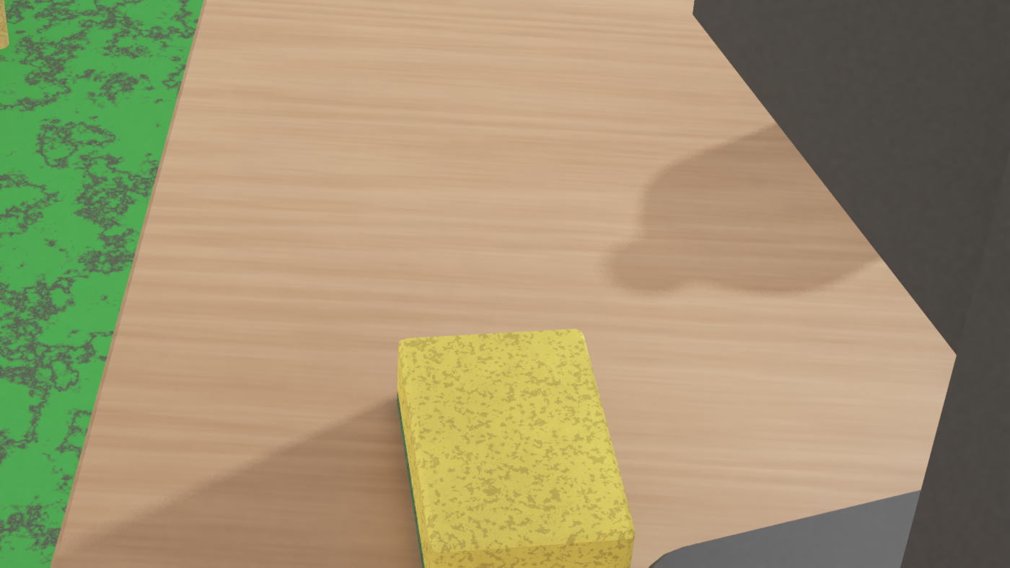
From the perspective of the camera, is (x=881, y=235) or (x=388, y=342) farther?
(x=388, y=342)

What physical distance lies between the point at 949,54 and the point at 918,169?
0.142 ft

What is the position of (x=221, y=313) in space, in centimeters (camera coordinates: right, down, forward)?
(-11.4, 1.2, 81.6)

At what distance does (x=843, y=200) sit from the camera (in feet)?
2.22

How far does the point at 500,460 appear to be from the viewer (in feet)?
2.35

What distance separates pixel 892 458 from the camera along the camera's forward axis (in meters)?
0.77

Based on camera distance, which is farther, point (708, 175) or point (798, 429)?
point (708, 175)

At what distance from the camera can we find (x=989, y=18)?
0.57 metres

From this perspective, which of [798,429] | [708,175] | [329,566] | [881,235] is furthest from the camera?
[708,175]

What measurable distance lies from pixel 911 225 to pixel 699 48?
0.36m

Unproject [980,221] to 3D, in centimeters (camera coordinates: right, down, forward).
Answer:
(14.0, -1.8, 59.7)

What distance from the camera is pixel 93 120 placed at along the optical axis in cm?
235.8

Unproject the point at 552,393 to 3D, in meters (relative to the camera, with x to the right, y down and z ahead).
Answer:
(0.017, 0.040, 0.744)

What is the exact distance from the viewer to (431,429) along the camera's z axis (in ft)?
2.38

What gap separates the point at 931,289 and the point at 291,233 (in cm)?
31.8

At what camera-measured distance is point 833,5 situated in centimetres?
65.9

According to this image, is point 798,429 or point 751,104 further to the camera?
point 751,104

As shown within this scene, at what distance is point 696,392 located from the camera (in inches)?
31.31

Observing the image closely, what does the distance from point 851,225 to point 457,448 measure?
0.25 meters

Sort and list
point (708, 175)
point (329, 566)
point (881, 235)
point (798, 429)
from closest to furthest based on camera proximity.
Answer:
point (881, 235)
point (329, 566)
point (798, 429)
point (708, 175)

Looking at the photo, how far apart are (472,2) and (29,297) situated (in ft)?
4.00

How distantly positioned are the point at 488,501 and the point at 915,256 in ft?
0.56

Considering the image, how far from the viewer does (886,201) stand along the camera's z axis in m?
0.65
